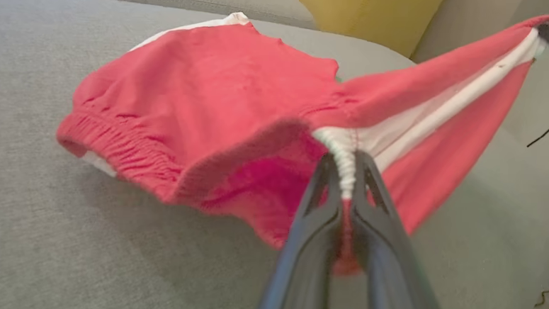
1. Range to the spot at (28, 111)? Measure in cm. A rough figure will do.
22 cm.
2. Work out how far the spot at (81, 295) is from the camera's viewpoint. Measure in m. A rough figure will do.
0.16 m.
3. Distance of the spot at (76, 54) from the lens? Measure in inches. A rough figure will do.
11 in.
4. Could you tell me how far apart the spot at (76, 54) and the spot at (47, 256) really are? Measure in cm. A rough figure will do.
17 cm.
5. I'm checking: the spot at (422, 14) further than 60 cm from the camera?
Yes.
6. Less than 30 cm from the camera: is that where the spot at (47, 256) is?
Yes.
